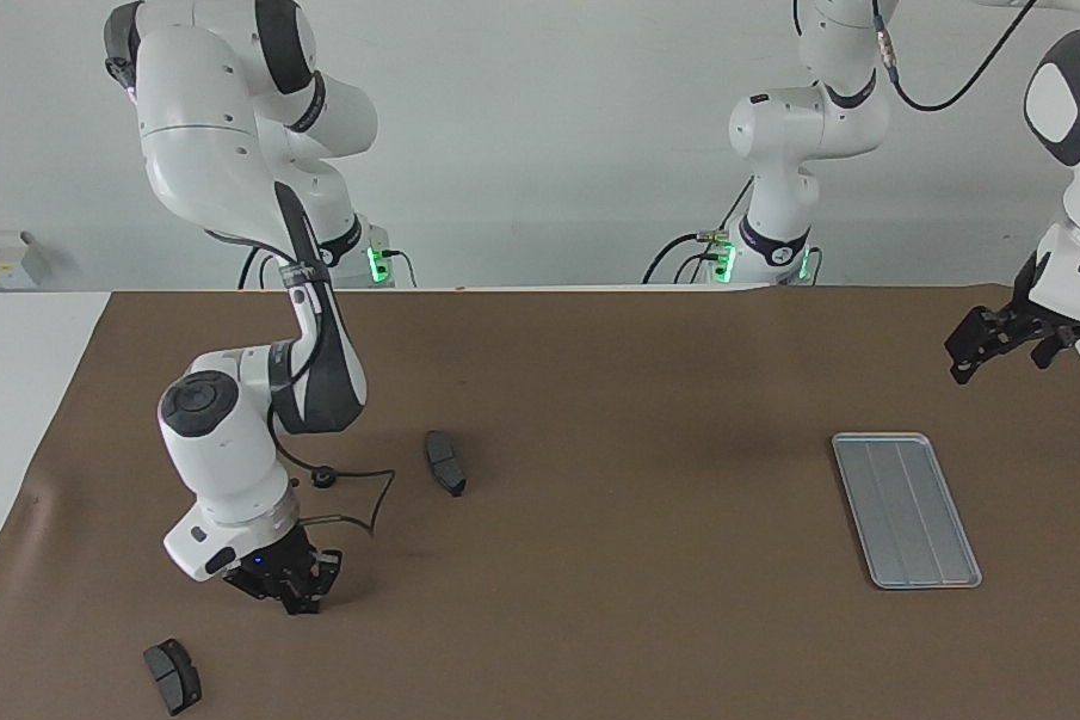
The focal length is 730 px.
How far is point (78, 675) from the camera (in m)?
0.85
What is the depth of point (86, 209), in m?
1.81
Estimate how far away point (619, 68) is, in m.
1.59
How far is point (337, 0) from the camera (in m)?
1.45
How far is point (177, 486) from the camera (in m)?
1.01
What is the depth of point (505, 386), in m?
1.13
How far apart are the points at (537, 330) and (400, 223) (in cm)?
88.0
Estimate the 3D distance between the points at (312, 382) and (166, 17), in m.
0.36
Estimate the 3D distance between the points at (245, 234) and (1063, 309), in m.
0.74
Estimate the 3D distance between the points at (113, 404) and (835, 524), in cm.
104.9
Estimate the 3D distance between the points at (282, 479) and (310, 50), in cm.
47.1
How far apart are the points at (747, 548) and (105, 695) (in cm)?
79.3
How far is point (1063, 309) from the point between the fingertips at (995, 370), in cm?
20.1
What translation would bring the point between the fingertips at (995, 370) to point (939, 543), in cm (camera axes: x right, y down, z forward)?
4.6, 21.3, 20.1
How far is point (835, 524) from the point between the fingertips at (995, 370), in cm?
30.1
